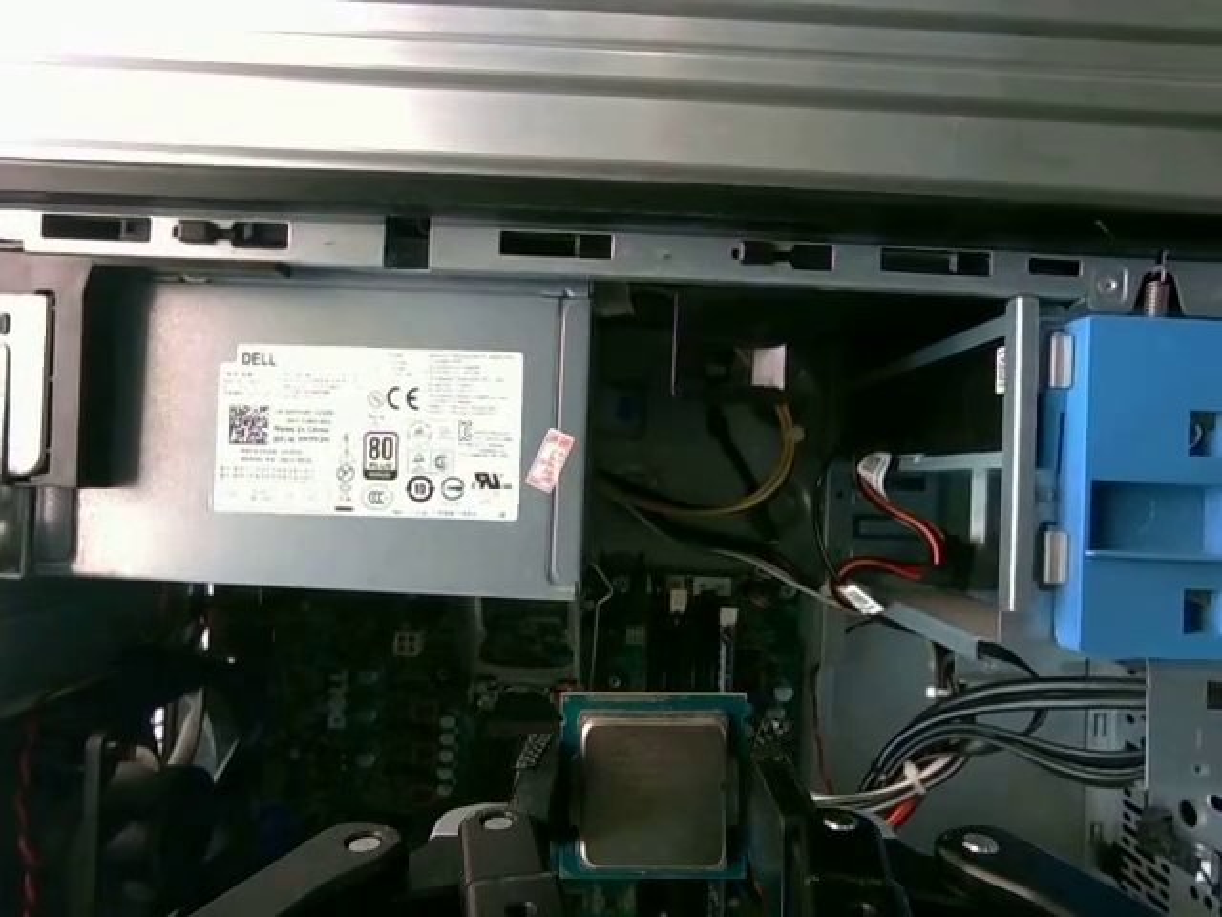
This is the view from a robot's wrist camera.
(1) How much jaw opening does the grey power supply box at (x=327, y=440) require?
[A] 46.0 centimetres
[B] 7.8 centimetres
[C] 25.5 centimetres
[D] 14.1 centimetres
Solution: B
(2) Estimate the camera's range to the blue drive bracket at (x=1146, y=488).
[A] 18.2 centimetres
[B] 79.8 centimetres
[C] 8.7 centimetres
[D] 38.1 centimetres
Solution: A
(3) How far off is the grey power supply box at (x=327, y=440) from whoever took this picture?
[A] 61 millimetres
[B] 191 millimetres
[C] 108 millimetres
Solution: B
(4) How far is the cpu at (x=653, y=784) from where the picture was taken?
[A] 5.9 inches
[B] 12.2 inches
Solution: A
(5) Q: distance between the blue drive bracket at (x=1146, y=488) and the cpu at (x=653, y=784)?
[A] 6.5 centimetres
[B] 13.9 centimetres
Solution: B
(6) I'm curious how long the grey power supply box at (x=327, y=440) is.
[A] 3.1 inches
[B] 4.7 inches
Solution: B
